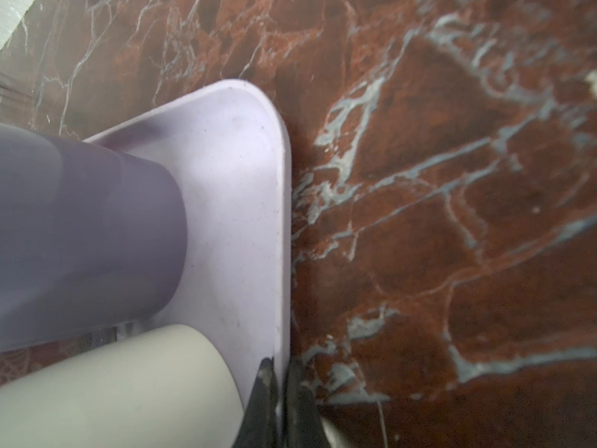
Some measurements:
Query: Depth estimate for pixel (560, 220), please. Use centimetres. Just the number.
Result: 6.8
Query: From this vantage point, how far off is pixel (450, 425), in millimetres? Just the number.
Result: 75
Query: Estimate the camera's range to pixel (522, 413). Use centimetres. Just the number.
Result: 6.9
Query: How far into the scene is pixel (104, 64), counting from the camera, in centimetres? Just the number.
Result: 18.6
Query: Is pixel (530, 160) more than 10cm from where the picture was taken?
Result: No.
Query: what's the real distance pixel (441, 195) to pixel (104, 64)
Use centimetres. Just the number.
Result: 24.7
